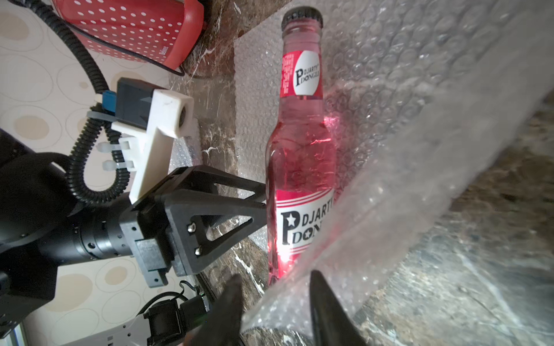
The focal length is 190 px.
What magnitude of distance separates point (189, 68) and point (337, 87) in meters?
0.411

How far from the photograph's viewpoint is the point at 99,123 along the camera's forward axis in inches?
5.80

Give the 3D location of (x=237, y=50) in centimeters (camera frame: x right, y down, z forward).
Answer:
(-5.1, -15.1, 25.8)

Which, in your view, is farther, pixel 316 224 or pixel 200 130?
pixel 200 130

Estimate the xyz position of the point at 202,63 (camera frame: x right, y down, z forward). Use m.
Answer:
(-0.138, -0.190, 0.365)

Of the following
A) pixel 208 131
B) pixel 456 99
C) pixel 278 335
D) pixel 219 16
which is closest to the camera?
pixel 456 99

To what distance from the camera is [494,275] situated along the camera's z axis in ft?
0.306

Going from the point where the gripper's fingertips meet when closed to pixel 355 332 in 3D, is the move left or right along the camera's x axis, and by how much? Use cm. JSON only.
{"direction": "right", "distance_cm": 2.5}

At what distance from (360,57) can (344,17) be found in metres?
0.031

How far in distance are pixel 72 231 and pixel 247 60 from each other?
0.236m

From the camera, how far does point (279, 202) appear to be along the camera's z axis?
13.3 centimetres

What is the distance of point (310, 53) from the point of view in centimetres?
11.5

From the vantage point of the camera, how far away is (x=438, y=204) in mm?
108

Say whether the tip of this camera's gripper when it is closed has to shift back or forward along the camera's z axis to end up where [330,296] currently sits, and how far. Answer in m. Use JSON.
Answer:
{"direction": "back", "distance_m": 0.020}

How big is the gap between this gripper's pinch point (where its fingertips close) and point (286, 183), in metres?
0.055

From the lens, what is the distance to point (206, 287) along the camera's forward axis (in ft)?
1.738

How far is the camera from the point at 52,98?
52.0cm

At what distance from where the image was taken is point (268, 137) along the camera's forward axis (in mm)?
226

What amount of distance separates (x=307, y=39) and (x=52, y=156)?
21.1cm

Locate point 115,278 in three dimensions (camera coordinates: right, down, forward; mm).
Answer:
(-535, 333, 647)

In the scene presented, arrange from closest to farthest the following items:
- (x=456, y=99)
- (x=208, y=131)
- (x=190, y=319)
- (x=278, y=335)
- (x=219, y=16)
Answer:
(x=456, y=99)
(x=278, y=335)
(x=219, y=16)
(x=208, y=131)
(x=190, y=319)

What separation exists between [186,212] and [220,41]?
0.858 ft

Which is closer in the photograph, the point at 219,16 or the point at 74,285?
the point at 219,16

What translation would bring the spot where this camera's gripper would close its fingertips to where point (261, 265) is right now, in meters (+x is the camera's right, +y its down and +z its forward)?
(-0.020, 0.073, 0.180)

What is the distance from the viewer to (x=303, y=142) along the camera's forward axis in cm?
12.2

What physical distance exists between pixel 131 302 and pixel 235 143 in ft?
2.474
